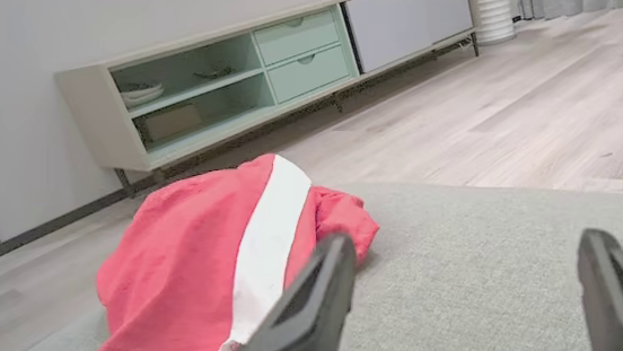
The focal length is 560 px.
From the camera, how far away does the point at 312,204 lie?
1.491ft

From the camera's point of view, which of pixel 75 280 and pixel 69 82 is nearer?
pixel 75 280

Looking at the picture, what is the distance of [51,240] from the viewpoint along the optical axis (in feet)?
7.11

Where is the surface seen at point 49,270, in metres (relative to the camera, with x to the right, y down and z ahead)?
(-0.763, 0.290, 1.902)

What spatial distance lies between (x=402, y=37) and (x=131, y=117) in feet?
4.12

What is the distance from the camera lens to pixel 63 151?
221.8 cm

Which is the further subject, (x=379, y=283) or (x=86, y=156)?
(x=86, y=156)

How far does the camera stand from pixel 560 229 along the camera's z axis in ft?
1.23

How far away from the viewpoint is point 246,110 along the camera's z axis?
2.39m

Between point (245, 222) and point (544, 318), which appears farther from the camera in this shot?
point (245, 222)

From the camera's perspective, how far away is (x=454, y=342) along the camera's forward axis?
0.30 m

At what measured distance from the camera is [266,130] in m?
2.78

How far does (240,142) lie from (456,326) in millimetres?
2402

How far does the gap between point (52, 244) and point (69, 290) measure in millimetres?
502

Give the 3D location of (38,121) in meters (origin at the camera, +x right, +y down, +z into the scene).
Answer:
(-0.888, -0.177, 2.168)

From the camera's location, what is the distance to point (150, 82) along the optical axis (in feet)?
7.42

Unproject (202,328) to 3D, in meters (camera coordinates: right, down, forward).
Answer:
(-0.068, 0.100, 0.387)

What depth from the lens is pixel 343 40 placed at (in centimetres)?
247.0

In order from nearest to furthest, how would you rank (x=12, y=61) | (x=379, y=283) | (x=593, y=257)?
(x=593, y=257), (x=379, y=283), (x=12, y=61)

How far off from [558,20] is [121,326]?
11.872 ft

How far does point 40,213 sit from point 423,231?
6.587 ft

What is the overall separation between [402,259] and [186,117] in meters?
2.03

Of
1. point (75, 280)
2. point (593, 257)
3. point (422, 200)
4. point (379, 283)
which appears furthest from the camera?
point (75, 280)
